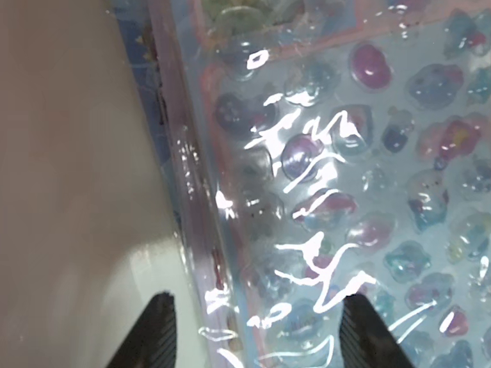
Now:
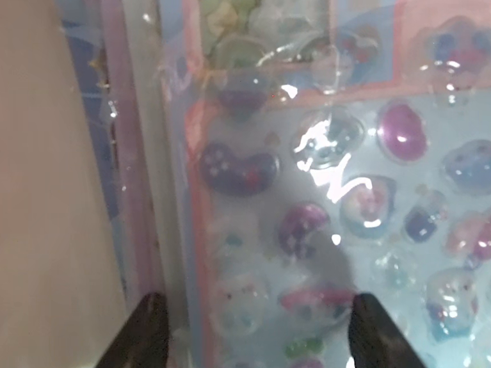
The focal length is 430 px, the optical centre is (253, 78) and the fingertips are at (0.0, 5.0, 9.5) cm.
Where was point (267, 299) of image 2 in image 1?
[281, 215]
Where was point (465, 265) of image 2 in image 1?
[434, 166]
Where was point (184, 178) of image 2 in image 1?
[204, 127]
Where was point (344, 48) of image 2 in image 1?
[315, 6]
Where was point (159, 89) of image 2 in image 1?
[182, 58]
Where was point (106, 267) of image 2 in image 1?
[161, 202]
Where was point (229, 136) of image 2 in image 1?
[236, 88]
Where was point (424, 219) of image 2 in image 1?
[397, 133]
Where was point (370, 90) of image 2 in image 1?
[341, 37]
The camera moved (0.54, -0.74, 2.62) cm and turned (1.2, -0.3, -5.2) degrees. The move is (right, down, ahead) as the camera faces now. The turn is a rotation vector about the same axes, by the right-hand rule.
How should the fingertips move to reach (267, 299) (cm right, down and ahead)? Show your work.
Same point in image 1: (281, 215)
Lens distortion: small
Corrected for the turn = (281, 215) rotated by (-1.2, 0.3, 5.2) degrees = (270, 227)
Parallax in y = 227 − 299 = -72 px
Pixels from centre = 227 − 78 = 149 px
Depth = (focal length × move down − pixels from centre × move ahead) / parallax = (430 × (-0.74) − 149 × 2.62) / (-72) = (-318.2 − 390.38) / (-72) = -708.58 / (-72) = 9.8 cm
Right of the camera ≈ 0.3 cm
Down from the camera ≈ 4.7 cm
Offset = (right, down, depth) − fingertips = (0.3, 4.7, 9.8) − (0.0, 5.0, 9.5) = (0.3, -0.3, 0.3) cm
Between the fingers? yes
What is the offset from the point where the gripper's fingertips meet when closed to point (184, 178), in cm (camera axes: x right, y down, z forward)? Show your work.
Same point in image 1: (204, 127)
Lens distortion: small
Corrected for the turn = (204, 127) rotated by (-1.2, 0.3, 5.2) degrees = (202, 132)
Parallax in y = 132 − 178 = -46 px
Pixels from centre = 132 − 78 = 54 px
Depth = (focal length × move down − pixels from centre × move ahead) / parallax = (430 × (-0.74) − 54 × 2.62) / (-46) = (-318.2 − 141.48) / (-46) = -459.68 / (-46) = 10.0 cm
Right of the camera = (x − centre x) × depth / focal length = (184 − 253) × 10.0 / 430 = -1.6 cm
Down from the camera = (y − centre y) × depth / focal length = (178 − 78) × 10.0 / 430 = 2.3 cm
Offset = (right, down, depth) − fingertips = (-1.6, 2.3, 10.0) − (0.0, 5.0, 9.5) = (-1.6, -2.7, 0.5) cm
Between the fingers? no
